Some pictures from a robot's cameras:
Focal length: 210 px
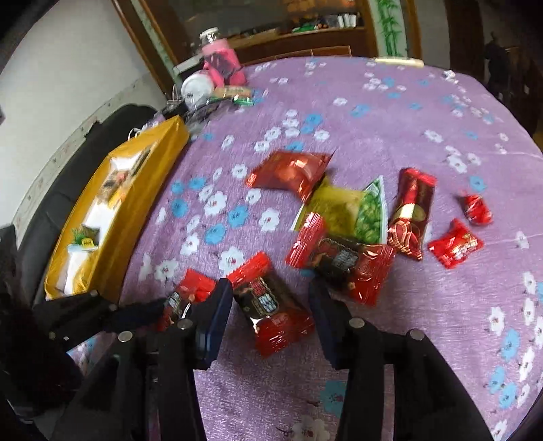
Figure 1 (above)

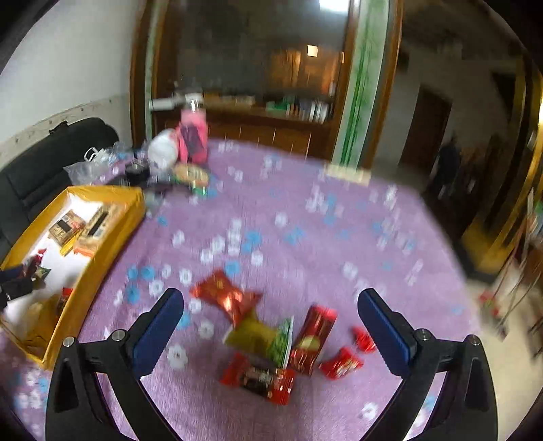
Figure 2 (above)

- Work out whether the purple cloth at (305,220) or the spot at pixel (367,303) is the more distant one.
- The purple cloth at (305,220)
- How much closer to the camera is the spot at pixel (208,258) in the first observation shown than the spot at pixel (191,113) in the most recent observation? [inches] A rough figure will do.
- 11 inches
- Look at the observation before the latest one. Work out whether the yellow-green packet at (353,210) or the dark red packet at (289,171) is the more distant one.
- The dark red packet
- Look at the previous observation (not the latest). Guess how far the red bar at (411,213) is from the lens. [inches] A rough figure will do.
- Roughly 5 inches
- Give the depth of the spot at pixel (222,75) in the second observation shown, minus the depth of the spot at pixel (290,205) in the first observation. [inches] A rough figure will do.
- 38 inches
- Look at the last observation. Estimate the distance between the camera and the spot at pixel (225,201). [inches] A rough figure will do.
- Roughly 15 inches
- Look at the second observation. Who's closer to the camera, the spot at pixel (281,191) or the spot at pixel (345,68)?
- The spot at pixel (281,191)
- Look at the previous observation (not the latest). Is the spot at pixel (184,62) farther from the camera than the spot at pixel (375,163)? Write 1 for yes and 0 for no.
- 1
